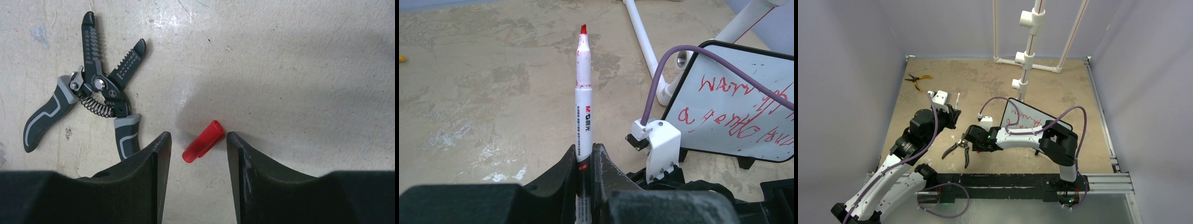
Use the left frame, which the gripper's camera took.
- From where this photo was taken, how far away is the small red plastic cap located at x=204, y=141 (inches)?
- ~6.0 inches.
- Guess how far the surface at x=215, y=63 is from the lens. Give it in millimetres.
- ~137 millimetres.
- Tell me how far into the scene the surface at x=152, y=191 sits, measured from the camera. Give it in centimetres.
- ~9.1 centimetres.
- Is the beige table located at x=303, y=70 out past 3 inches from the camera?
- Yes.
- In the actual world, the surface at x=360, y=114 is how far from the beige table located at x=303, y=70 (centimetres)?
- ~4.8 centimetres.
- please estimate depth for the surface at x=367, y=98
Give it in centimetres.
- ~12.4 centimetres.
